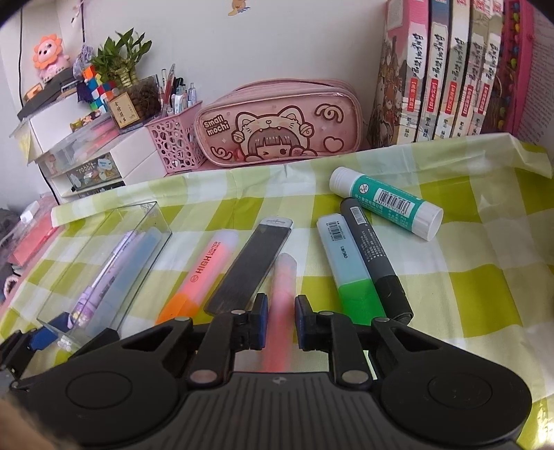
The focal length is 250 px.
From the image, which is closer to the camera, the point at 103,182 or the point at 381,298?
the point at 381,298

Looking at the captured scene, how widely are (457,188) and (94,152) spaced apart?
0.51 m

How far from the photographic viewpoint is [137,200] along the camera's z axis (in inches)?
13.14

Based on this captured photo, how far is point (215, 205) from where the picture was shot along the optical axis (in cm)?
29.9

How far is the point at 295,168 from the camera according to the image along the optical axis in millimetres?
293

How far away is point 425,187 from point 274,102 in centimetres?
19.9

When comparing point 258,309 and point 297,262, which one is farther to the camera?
point 297,262

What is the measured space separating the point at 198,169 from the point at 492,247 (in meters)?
0.41

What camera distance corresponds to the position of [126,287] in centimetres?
21.4

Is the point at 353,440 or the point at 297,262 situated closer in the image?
the point at 353,440

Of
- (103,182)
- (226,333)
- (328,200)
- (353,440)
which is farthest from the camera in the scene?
(103,182)

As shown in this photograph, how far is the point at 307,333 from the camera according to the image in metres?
0.10

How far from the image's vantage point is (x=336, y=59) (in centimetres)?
30.0

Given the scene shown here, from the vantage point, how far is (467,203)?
0.20 metres

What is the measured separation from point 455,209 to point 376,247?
0.350 feet

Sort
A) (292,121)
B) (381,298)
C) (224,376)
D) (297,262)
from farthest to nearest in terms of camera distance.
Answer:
(292,121)
(297,262)
(381,298)
(224,376)

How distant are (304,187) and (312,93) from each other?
0.12 m

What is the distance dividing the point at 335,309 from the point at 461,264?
0.11 metres

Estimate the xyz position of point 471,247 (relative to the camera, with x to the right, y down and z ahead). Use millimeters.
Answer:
(160, 6, 171)

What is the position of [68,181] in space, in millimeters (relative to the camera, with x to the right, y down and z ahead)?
(-404, -113, 365)

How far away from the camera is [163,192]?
1.066 ft

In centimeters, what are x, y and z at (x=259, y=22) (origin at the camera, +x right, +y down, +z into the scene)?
(-2.8, -31.9, 27.7)

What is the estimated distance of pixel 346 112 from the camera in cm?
28.0
